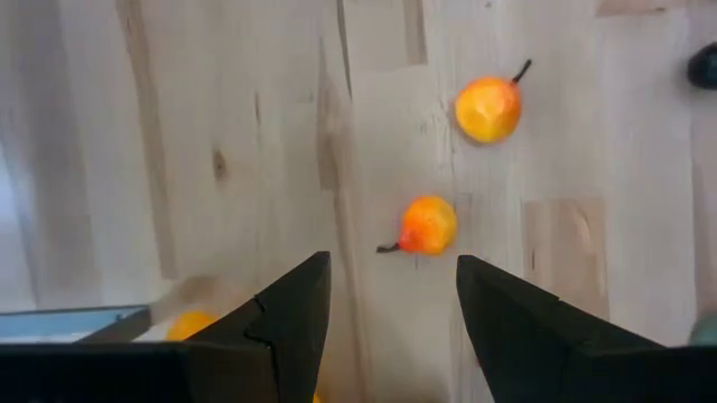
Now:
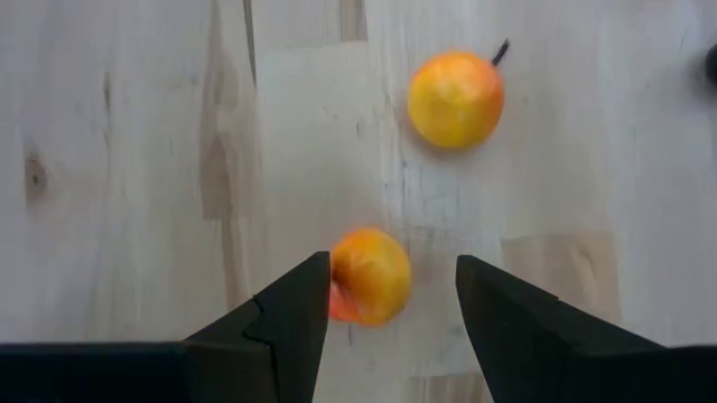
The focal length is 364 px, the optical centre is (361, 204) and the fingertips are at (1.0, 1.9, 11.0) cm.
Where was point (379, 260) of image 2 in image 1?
[436, 216]
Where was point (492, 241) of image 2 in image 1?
[514, 202]
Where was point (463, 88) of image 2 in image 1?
[493, 106]
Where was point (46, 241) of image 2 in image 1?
[228, 204]
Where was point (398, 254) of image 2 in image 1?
[448, 212]
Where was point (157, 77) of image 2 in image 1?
[287, 97]
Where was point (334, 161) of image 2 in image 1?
[405, 150]
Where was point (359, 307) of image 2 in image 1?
[422, 245]
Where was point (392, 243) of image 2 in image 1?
[445, 204]
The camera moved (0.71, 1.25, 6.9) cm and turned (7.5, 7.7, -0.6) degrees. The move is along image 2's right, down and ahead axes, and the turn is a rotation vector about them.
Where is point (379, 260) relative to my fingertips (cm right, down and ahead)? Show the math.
Match in image 1: (436, 216)
Lens distortion: small
With the camera's turn undone = (436, 216) rotated by (-7.5, -7.7, 0.6) degrees = (386, 264)
Parallax in x = 386 - 379 = 7 px, too small to triangulate
Depth ~ 11.1 cm
Right of the camera = (x - centre x) * depth / focal length = (379 - 361) * 11.1 / 364 = 0.5 cm
Down from the camera = (y - centre y) * depth / focal length = (260 - 204) * 11.1 / 364 = 1.7 cm
From the fingertips = (right, down, depth) - fingertips = (0.5, 1.7, 11.1) - (1.0, 1.9, 11.0) = (-0.5, -0.2, 0.1) cm
Would the fingertips close on that exact spot? yes
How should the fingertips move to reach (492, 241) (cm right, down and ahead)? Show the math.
Match in image 1: (514, 202)
Lens distortion: small
With the camera's turn undone = (514, 202) rotated by (-7.5, -7.7, 0.6) degrees = (460, 250)
Parallax in x = 460 - 492 = -32 px
Pixels from centre = 460 - 361 = 99 px
Depth = (focal length * move right - pixels from centre * move ahead) / parallax = (364 * 0.71 - 99 * 6.9) / (-32) = (258.44 - 683.1) / (-32) = -424.66 / (-32) = 13.3 cm
Right of the camera = (x - centre x) * depth / focal length = (492 - 361) * 13.3 / 364 = 4.8 cm
Down from the camera = (y - centre y) * depth / focal length = (241 - 204) * 13.3 / 364 = 1.4 cm
From the fingertips = (right, down, depth) - fingertips = (4.8, 1.4, 13.3) - (1.0, 1.9, 11.0) = (3.8, -0.5, 2.3) cm
Would the fingertips close on that exact spot? no
